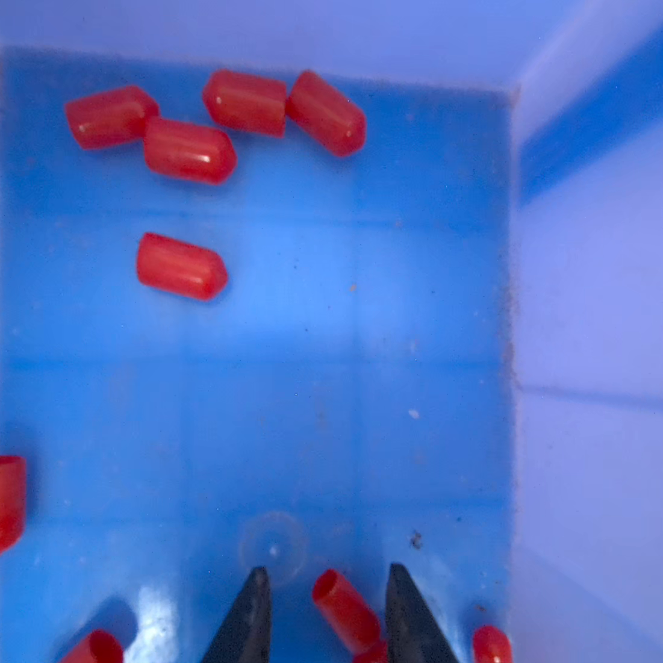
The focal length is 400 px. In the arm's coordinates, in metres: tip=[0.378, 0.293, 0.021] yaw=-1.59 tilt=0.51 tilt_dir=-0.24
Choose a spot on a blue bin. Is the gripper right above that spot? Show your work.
Blue bin: at (551, 364)
Spot straight below the gripper: (335, 582)
Gap right in the image ≈ 0.049 m
Gap up in the image ≈ 0.049 m
Image right, in the arm's axes = (cos(yaw), sin(yaw)) = (cos(-1.59), sin(-1.59)) = (-0.019, -1.000)
Image up, in the arm's axes = (-sin(yaw), cos(yaw)) = (1.000, -0.019)
Move = gap right * image right + gap up * image up = 0.049 * (-0.019, -1.000) + 0.049 * (1.000, -0.019) = (0.048, -0.050) m
Target = tip + move = (0.378, 0.293) + (0.048, -0.050) = (0.426, 0.243) m
Length of the move = sqrt(0.048^2 + (-0.050)^2) = 0.069 m
Lined up (within 0.02 m)? 0.069 >= 0.02, so no
